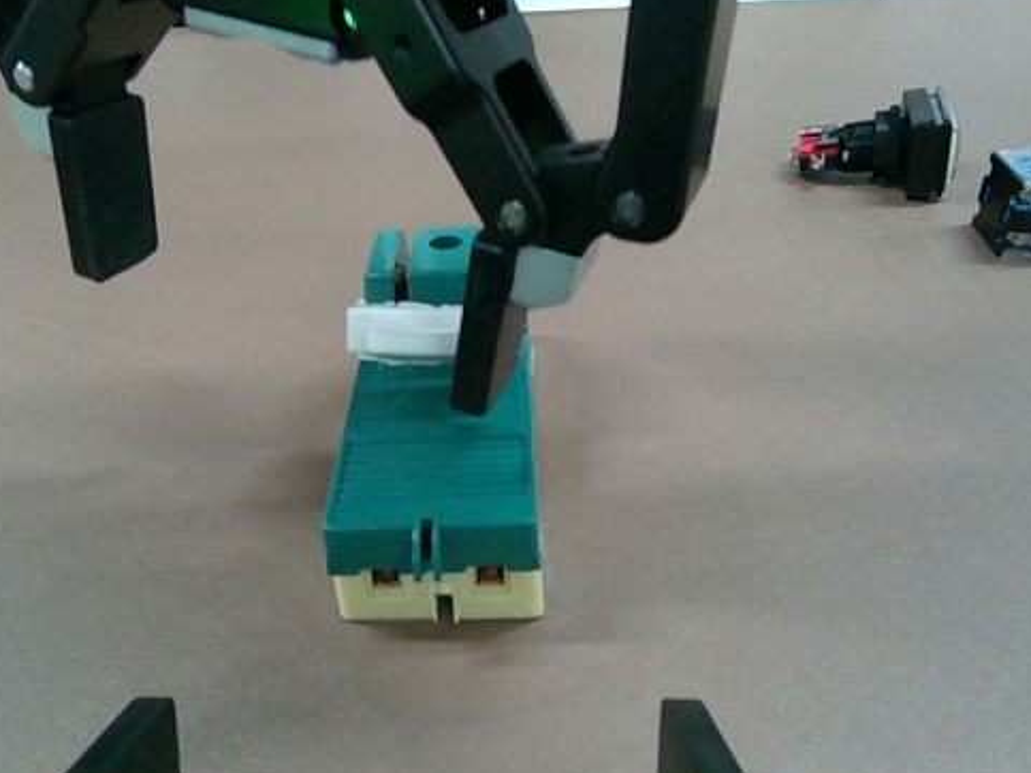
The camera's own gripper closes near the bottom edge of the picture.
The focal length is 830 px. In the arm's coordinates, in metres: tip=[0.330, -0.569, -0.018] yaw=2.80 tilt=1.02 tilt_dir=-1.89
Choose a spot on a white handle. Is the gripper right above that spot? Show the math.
White handle: at (406, 332)
Going straight down, the gripper lands at: (417, 749)
Error right in the picture ~ 0.000 m
Error up in the picture ~ 0.064 m
Picture right, in the arm's axes = (cos(yaw), sin(yaw)) = (cos(2.80), sin(2.80)) = (-0.942, 0.335)
Picture up, in the arm's axes = (-sin(yaw), cos(yaw)) = (-0.335, -0.942)
Move = error right * picture right + error up * picture up = 0.000 * (-0.942, 0.335) + 0.064 * (-0.335, -0.942) = (-0.021, -0.060) m
Target = tip + move = (0.330, -0.569) + (-0.021, -0.060) = (0.309, -0.629) m
Length of the move = sqrt((-0.021)**2 + (-0.060)**2) = 0.064 m
Lined up (within 0.02 m)? 0.064 >= 0.02, so no
